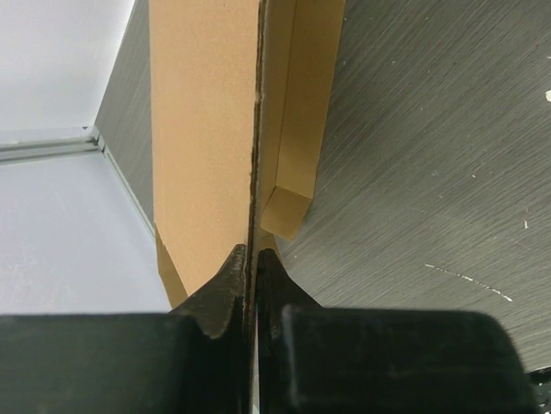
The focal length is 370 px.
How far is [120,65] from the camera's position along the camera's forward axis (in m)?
0.670

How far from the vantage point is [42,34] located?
0.577m

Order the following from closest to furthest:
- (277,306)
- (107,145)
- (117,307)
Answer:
(277,306) < (117,307) < (107,145)

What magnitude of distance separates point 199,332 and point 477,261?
0.376 m

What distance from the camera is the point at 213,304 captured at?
0.281 ft

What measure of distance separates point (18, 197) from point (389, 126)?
69.5 centimetres

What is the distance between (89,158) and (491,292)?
2.712ft

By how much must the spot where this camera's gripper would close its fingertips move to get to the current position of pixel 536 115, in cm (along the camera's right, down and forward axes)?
(21.8, -9.2, 15.6)

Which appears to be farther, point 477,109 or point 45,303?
point 45,303

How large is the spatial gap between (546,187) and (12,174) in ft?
2.798

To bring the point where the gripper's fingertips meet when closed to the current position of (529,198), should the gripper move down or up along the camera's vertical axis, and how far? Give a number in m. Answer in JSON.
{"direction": "up", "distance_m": 0.026}

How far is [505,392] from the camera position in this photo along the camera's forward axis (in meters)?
0.030

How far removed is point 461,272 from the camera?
37.0cm

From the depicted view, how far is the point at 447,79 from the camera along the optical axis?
339mm

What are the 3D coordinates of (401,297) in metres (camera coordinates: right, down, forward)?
(0.139, 0.100, 0.416)

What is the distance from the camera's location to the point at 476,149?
337 millimetres

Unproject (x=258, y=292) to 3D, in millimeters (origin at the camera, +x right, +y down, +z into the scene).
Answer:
(-5, 23, 101)

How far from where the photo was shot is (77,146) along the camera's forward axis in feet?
2.684

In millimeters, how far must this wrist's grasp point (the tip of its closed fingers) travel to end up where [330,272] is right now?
338

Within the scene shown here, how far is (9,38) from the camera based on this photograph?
55.3 cm

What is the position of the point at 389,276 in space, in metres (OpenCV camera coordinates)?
(0.126, 0.077, 0.419)

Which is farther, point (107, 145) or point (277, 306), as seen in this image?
point (107, 145)

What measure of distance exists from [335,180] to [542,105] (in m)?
0.202

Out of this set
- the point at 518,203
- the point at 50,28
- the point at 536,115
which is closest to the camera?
the point at 536,115

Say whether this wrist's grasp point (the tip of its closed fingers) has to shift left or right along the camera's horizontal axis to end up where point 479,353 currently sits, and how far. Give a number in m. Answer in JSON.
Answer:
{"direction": "right", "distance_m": 0.027}

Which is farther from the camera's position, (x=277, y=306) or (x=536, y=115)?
(x=536, y=115)

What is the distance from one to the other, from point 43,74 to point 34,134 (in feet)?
0.516
